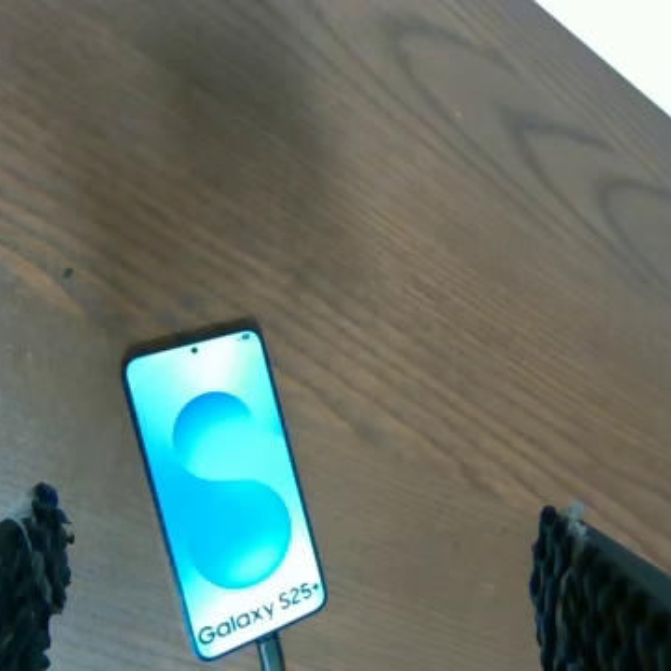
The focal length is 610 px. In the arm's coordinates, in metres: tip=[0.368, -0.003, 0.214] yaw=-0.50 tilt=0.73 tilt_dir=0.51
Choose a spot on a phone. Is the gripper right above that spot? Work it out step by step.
Phone: pixel (202, 397)
Spot straight below the gripper: (105, 461)
Error right in the image ≈ 0.043 m
Error up in the image ≈ 0.032 m
Image right, in the arm's axes = (cos(yaw), sin(yaw)) = (cos(-0.50), sin(-0.50)) = (0.878, -0.479)
Image up, in the arm's axes = (-sin(yaw), cos(yaw)) = (0.479, 0.878)
Move = error right * image right + error up * image up = 0.043 * (0.878, -0.479) + 0.032 * (0.479, 0.878) = (0.053, 0.007) m
New position = tip + move = (0.368, -0.003) + (0.053, 0.007) = (0.421, 0.004) m
Distance to move = sqrt(0.053^2 + 0.007^2) = 0.053 m
Lined up (within 0.02 m)? 0.053 >= 0.02, so no
